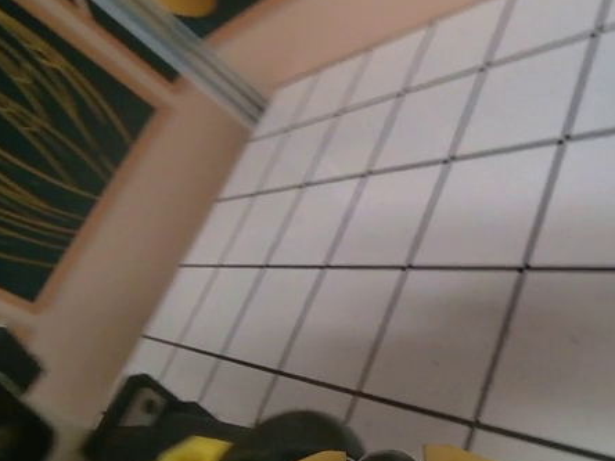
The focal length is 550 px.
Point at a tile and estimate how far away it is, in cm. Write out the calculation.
Pixel: (586, 374)
Edges: (569, 443), (605, 273)
Size in pixels = √((605 − 569)² + (443 − 273)²) = 174 px
Actual size ≈ 9.4 cm
Depth = focal length × actual size / size in pixels = 550 × 9.4 / 174 = 29.7 cm
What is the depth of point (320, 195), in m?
0.56
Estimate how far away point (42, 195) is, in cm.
67.1
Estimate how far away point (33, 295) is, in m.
0.67
